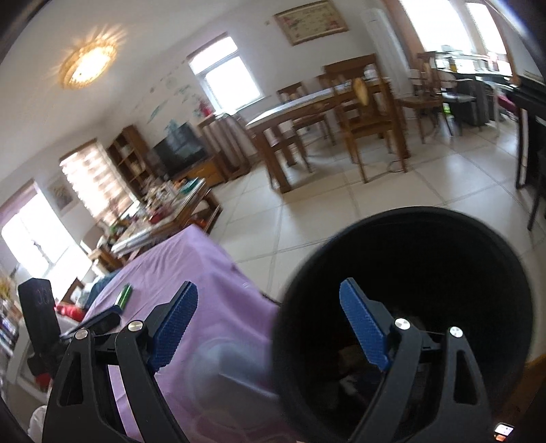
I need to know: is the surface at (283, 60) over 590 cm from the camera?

nope

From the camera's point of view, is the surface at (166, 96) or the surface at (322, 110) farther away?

the surface at (166, 96)

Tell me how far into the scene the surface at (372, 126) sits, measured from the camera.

136 cm

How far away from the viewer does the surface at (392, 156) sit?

167 cm

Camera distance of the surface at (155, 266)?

44 cm

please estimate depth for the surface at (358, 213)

134 cm

